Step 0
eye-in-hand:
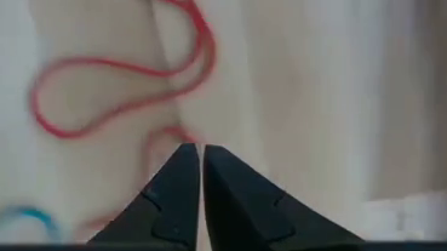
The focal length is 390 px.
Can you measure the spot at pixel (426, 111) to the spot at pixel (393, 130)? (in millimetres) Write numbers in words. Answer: Eighteen millimetres
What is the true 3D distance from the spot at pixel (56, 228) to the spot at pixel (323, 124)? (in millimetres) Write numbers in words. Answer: One hundred thirty millimetres
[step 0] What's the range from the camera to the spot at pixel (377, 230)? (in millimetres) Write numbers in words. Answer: Two hundred millimetres
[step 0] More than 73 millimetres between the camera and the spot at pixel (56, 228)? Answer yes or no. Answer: Yes
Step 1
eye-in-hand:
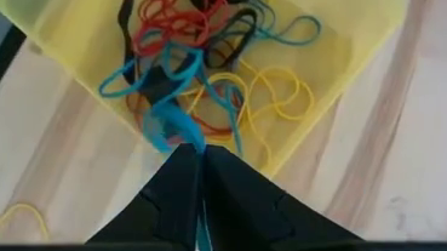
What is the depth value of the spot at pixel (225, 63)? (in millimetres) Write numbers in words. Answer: Three hundred sixteen millimetres
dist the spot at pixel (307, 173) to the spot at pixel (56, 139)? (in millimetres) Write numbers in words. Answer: Two hundred one millimetres
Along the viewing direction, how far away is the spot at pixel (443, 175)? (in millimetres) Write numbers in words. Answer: Three hundred five millimetres
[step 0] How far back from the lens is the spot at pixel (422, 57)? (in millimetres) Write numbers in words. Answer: One hundred eighty-eight millimetres
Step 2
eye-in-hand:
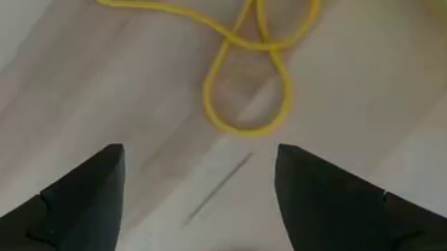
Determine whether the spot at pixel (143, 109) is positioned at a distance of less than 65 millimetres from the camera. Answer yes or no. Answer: No
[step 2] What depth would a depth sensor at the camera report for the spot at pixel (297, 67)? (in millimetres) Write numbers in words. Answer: One hundred thirty-five millimetres
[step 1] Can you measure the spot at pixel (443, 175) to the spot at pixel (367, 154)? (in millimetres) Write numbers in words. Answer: Fifty-two millimetres
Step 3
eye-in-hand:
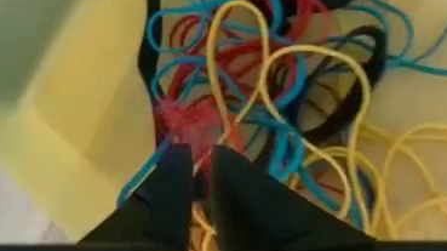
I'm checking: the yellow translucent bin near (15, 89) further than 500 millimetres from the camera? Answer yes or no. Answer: No
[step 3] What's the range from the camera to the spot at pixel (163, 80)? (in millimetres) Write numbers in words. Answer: Two hundred eleven millimetres
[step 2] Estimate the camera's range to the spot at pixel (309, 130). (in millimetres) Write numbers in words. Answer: One hundred thirty-eight millimetres
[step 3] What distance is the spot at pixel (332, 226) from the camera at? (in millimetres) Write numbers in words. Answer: Sixty-seven millimetres
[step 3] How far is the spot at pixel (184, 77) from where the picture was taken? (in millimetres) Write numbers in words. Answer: Two hundred six millimetres
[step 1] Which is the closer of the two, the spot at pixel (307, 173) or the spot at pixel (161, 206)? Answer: The spot at pixel (161, 206)
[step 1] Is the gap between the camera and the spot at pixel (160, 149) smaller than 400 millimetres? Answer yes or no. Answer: Yes
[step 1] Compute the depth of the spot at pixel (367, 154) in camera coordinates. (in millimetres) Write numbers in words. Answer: Three hundred nine millimetres
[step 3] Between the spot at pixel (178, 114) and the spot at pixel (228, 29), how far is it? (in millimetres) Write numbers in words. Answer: Fifty millimetres
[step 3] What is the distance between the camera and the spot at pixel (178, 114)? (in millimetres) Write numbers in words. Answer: Two hundred one millimetres
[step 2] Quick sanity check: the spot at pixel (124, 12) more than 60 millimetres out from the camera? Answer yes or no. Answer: Yes
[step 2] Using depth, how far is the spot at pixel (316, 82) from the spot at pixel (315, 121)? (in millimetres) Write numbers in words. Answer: Thirteen millimetres
